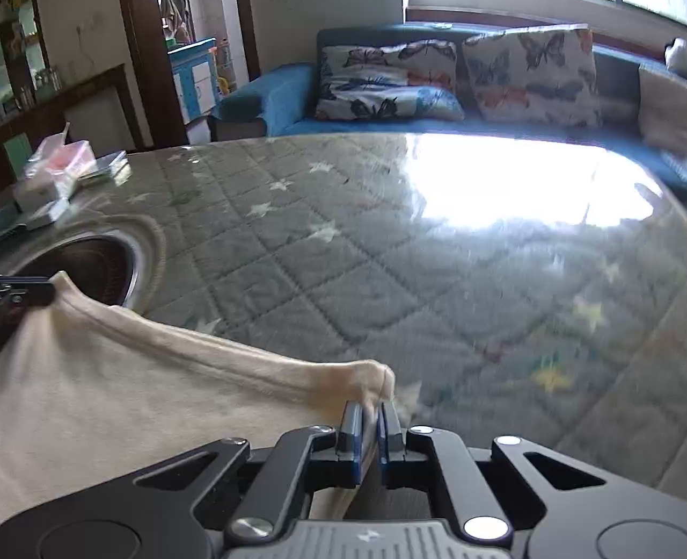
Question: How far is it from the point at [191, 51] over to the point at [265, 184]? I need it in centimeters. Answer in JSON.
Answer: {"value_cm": 308.4}

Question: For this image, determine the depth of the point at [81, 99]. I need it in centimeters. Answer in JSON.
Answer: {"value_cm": 171.6}

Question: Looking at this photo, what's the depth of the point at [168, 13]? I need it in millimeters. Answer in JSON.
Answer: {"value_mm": 2689}

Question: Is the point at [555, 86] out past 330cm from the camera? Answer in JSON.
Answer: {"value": false}

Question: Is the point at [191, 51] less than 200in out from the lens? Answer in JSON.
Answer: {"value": true}

